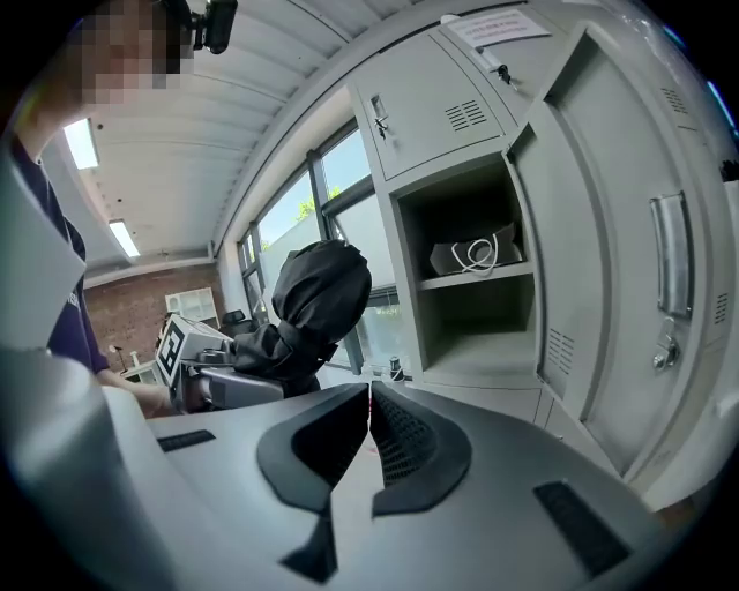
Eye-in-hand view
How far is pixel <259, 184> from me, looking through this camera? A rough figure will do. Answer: roughly 62 inches
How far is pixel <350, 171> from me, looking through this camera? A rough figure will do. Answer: roughly 50 inches
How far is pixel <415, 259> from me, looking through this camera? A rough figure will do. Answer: roughly 16 inches
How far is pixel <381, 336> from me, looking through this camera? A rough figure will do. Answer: roughly 55 inches
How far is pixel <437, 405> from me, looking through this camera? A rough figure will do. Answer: roughly 3 inches
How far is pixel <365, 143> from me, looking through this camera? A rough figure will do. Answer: roughly 14 inches
